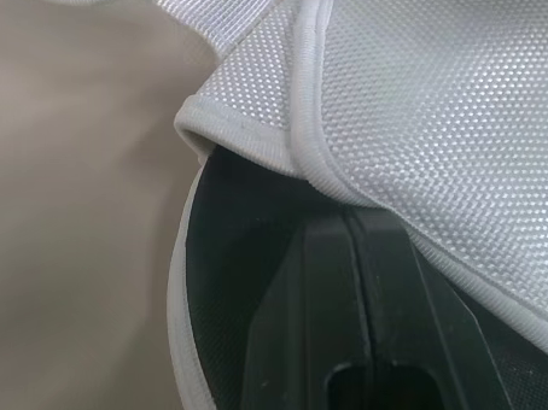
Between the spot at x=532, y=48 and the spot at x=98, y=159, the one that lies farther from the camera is the spot at x=98, y=159.
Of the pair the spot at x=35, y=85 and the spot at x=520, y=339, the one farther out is the spot at x=35, y=85.
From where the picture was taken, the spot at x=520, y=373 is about 8.3 cm away.
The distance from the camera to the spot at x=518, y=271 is 8.4 cm.
